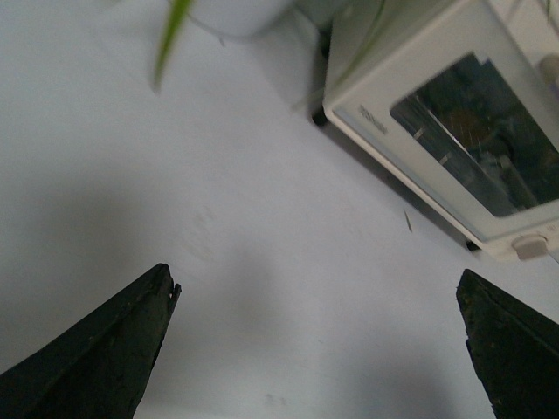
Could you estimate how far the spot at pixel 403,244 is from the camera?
About 37.9 cm
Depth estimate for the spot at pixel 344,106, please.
About 31.9 cm
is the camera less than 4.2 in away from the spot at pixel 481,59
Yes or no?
No
